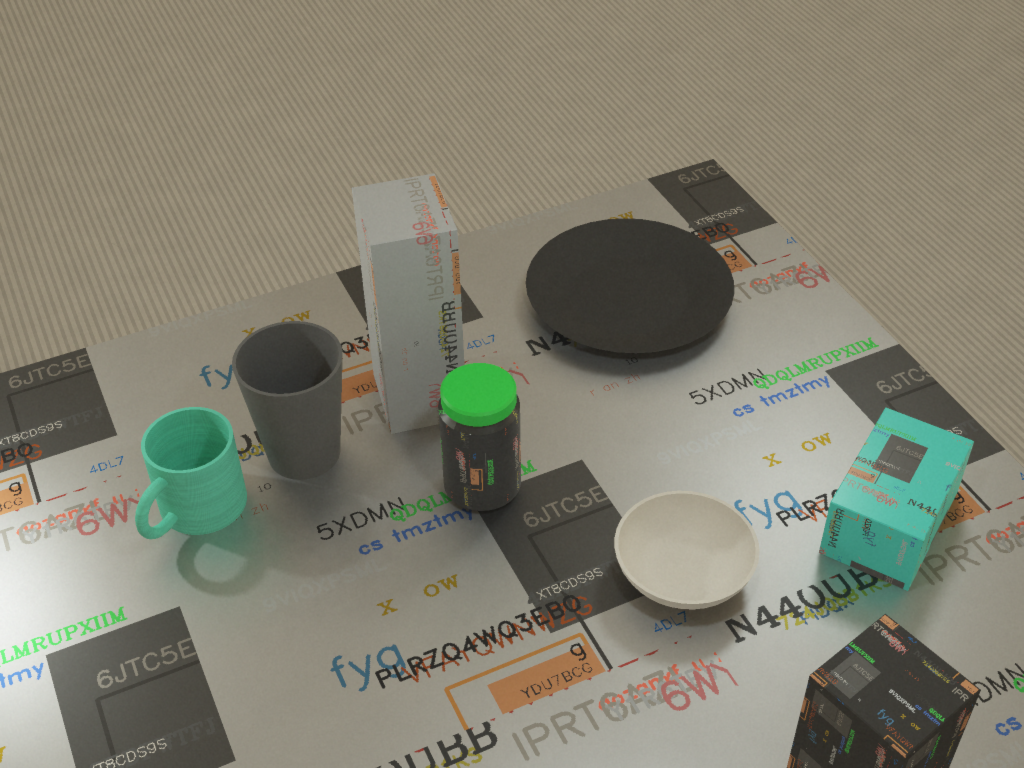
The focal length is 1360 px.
Input: Checking: how far is the bowl at pixel (686, 549) from my camera right now? Measure in mm.
Output: 1085
Input: whether the spot at pixel (998, 222) is farther from the viewer than the jar at pixel (480, 436)
Output: yes
Input: Does the camera see the cup at pixel (297, 417) at a greater distance than the spot at pixel (234, 236)?
Output: no
